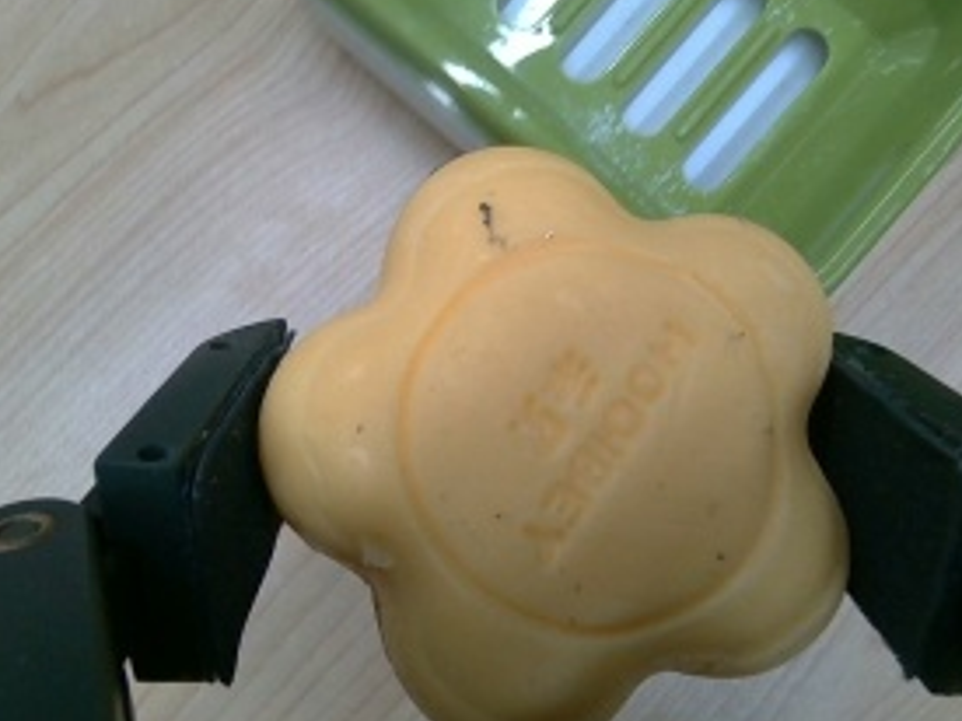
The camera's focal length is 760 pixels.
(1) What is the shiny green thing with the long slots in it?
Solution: It looks like a soap dish.
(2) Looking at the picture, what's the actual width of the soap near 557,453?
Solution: 0.055 meters.
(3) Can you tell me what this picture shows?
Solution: A black gripper is holding a yellow-orange, flower-shaped bar of soap above a light wood-grain surface, with a slotted green dish behind it.
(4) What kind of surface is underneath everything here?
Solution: A light wood-grain surface
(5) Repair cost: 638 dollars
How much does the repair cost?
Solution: The repair costs 638 dollars.
